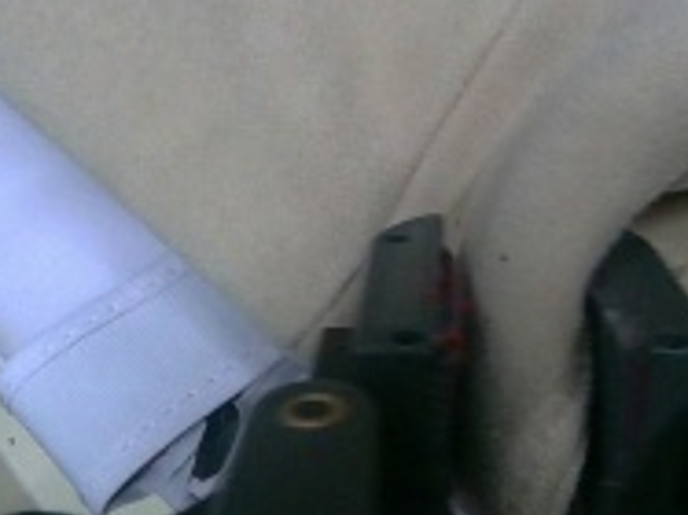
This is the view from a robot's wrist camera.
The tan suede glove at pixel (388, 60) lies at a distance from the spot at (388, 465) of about 5.7cm.
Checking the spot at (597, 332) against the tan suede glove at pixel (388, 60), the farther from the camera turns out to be the tan suede glove at pixel (388, 60).
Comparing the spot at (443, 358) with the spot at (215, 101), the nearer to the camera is the spot at (443, 358).
